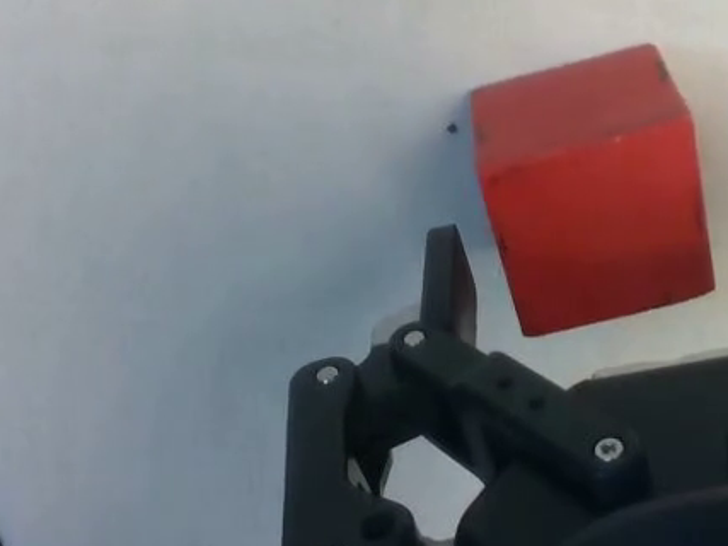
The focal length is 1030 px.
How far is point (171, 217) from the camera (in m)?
0.29
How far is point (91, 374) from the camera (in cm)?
32.0
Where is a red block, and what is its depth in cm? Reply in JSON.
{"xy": [589, 174], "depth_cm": 23.3}
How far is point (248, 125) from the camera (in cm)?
27.6
